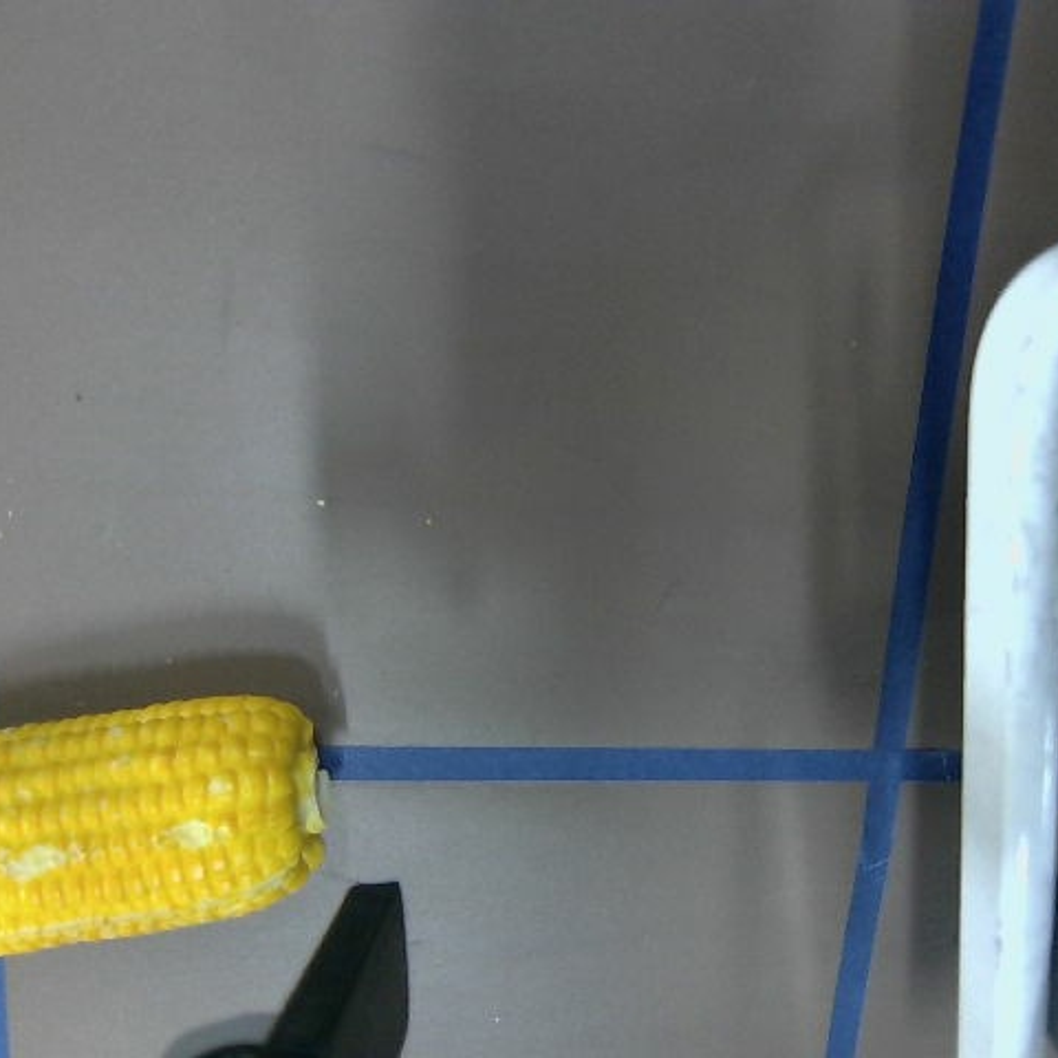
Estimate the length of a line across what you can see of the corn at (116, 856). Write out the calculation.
Physical span ≈ 4.8 cm
Opposite edges: (94, 717), (129, 934)
Apparent span = √((129 − 94)² + (934 − 717)²) = 220 px
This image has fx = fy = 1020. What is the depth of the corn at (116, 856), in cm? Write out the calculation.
Depth = focal length × physical span / apparent span = 1020 × 4.8 / 220 = 22.3 cm
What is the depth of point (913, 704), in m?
0.295
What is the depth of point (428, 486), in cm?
25.6
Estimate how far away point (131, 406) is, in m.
0.240
